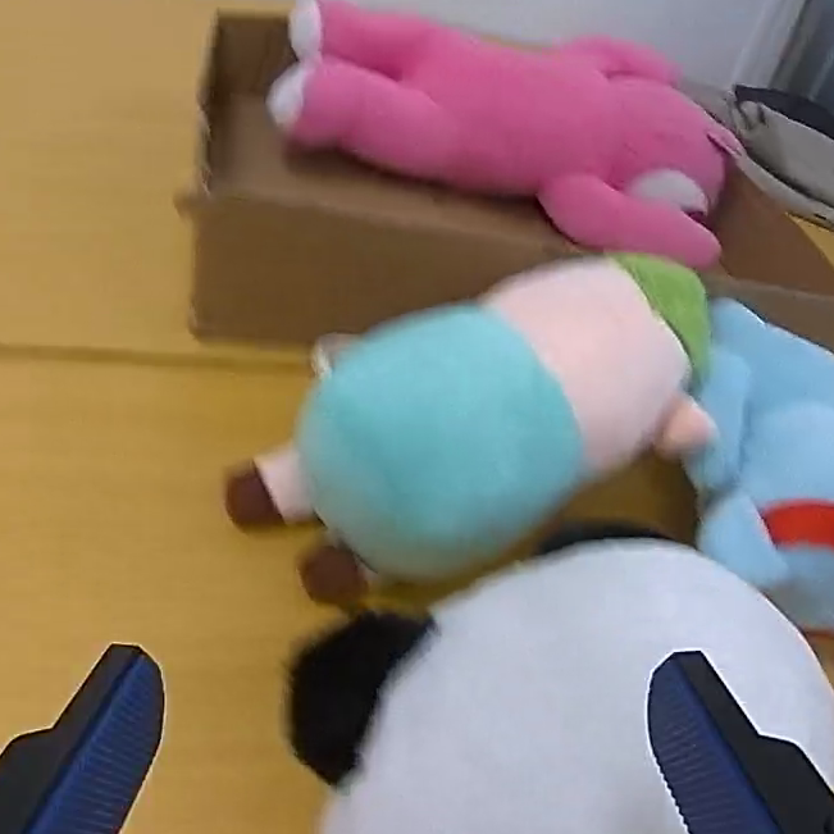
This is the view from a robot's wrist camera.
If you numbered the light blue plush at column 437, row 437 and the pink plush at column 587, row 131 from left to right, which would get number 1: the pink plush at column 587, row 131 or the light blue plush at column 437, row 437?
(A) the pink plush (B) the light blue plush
B
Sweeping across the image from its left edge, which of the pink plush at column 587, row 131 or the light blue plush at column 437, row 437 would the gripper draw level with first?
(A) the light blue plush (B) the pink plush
A
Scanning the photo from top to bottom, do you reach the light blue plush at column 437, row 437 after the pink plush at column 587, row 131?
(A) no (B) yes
B
